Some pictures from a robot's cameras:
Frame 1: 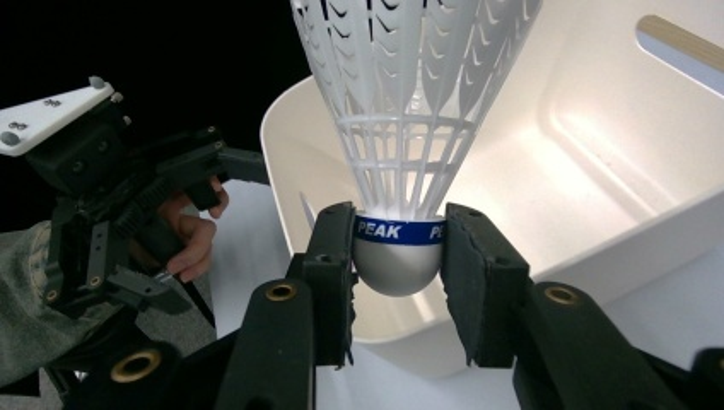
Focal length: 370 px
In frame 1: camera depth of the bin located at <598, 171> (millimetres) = 303
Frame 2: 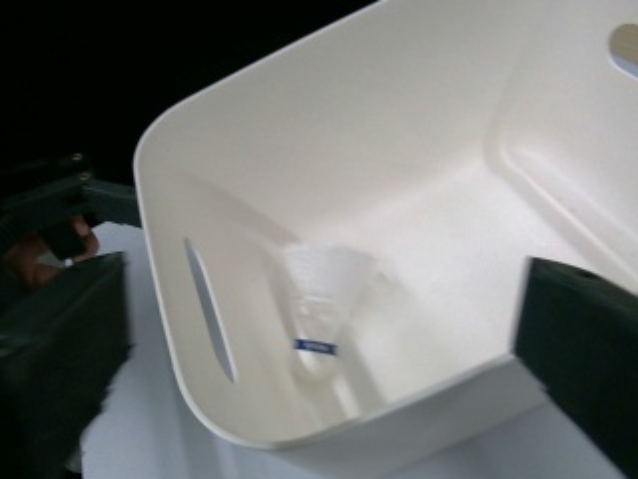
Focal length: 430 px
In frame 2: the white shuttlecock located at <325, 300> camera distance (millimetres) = 299
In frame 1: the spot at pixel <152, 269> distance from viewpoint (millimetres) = 280
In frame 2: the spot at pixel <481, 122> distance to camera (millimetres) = 322
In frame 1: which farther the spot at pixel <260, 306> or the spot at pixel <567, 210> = spot at pixel <567, 210>
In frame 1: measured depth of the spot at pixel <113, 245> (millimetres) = 211
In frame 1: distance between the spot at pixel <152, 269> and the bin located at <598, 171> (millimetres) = 361
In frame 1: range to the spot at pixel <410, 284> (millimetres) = 91
